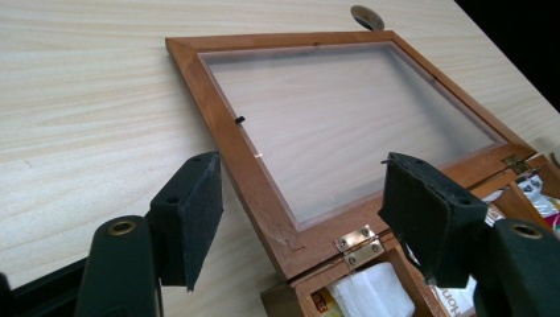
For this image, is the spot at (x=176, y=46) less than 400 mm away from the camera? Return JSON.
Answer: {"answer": true}
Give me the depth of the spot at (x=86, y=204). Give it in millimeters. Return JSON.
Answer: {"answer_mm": 158}
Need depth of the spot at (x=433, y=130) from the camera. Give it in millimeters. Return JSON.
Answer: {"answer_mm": 297}
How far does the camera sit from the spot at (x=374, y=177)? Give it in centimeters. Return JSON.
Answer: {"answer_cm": 23.8}
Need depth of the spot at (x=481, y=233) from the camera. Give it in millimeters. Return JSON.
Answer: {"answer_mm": 68}
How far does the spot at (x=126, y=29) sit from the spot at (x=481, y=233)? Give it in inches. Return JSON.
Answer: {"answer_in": 10.4}
